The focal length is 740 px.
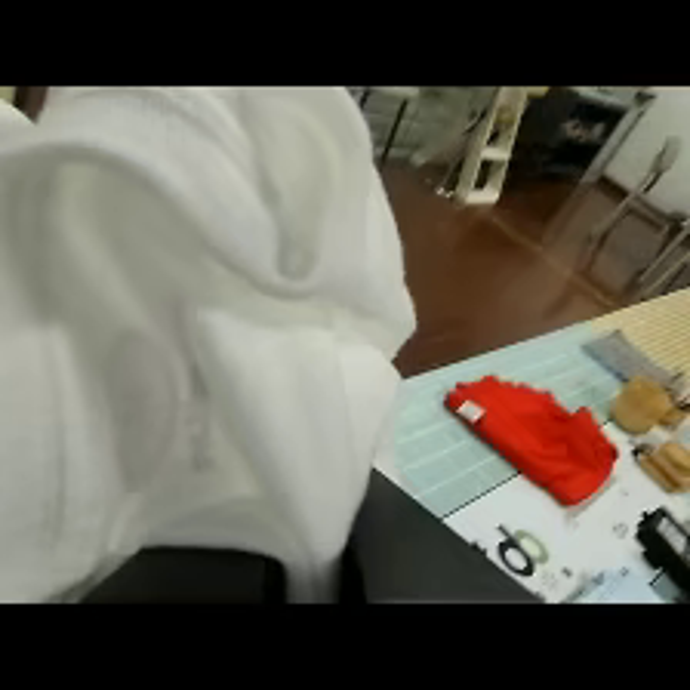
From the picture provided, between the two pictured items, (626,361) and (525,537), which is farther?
(626,361)

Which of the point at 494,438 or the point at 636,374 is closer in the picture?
the point at 494,438

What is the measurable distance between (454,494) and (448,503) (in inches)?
1.15

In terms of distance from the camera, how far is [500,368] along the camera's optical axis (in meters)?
1.542

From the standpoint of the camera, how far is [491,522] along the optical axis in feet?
3.684

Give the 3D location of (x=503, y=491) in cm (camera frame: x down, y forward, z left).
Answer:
(21.7, 119.7, -29.4)

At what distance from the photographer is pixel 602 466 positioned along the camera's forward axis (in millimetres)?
1333

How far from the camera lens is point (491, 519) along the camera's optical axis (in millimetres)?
1130

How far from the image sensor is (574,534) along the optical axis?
1184mm

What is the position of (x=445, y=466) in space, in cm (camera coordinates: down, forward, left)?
(17.7, 119.1, -19.9)

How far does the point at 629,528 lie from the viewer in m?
1.262

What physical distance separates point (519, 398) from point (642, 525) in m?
0.308

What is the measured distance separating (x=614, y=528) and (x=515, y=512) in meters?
0.206

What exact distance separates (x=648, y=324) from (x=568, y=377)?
64.9 cm

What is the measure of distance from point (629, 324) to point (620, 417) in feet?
1.974

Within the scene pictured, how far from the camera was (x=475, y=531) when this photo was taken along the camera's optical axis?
3.581 feet

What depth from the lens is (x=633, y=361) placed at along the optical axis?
1.869 m

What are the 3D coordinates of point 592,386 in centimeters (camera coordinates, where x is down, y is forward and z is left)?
(6.6, 166.0, -60.9)

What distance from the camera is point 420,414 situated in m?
1.279

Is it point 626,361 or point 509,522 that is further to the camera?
point 626,361

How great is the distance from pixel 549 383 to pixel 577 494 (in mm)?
379
